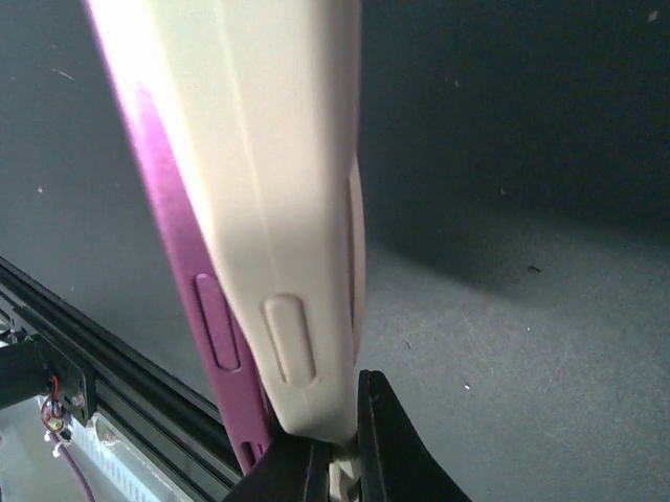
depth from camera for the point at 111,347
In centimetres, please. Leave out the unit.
38.0
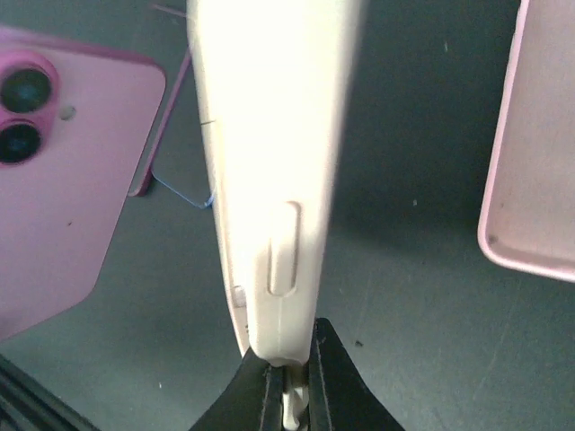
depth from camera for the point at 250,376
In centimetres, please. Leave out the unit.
6.6
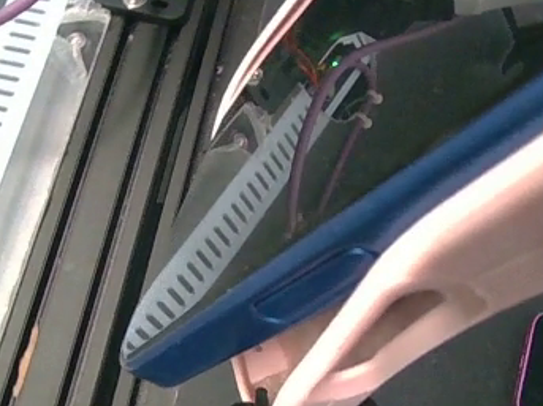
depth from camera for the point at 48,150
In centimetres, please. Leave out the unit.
39.0
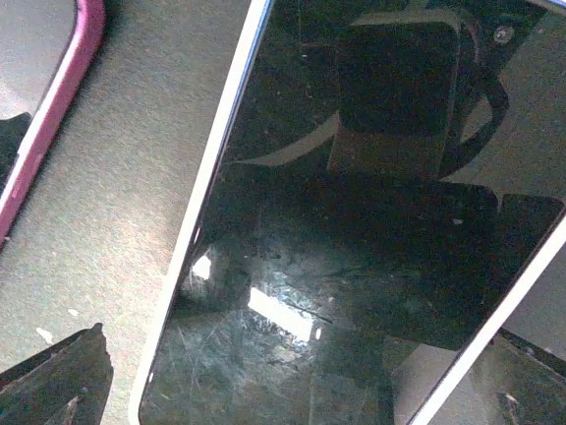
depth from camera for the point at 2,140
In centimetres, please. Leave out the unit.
9.9
